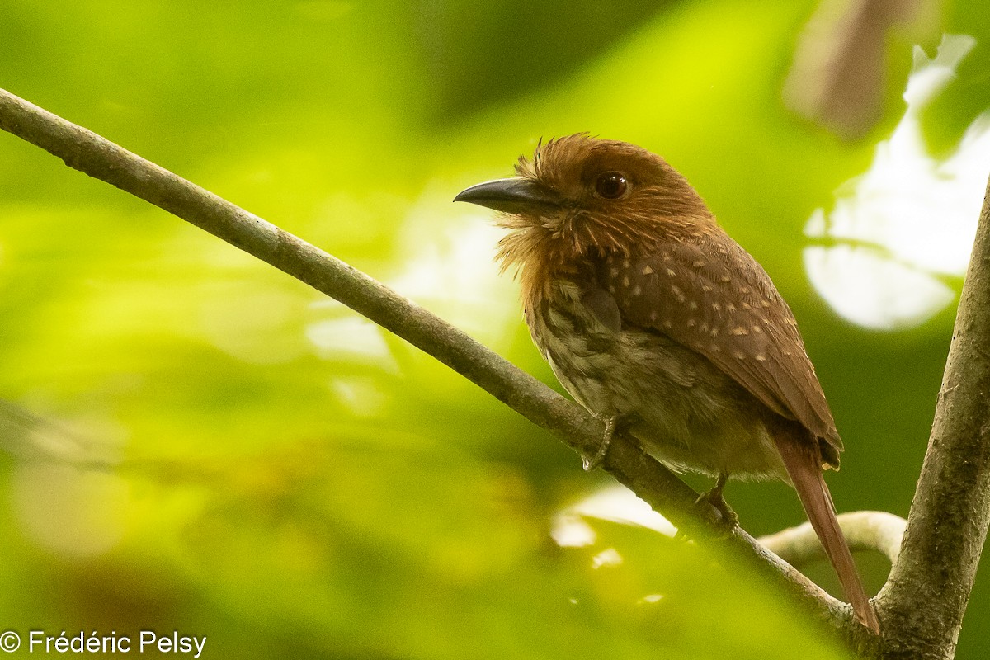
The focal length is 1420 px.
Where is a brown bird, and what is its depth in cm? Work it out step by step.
Position in the image: (668, 323)
Endpoints: (521, 157), (878, 629)
Span in pixels = sqrt((878 - 521)^2 + (629 - 157)^2) = 592 px
Physical span ≈ 16.8 cm
Distance = focal length * physical span / span in pixels = 1420 * 16.8 / 592 = 40.3 cm
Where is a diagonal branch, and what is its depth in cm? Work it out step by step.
Position in the image: (410, 327)
Endpoints: (0, 89), (861, 635)
Span in pixels = sqrt((861 - 0)^2 + (635 - 89)^2) = 1020 px
Physical span ≈ 25.0 cm
Distance = focal length * physical span / span in pixels = 1420 * 25.0 / 1020 = 34.8 cm
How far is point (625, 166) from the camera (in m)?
0.435
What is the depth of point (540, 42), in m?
0.444
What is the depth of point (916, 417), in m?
0.447
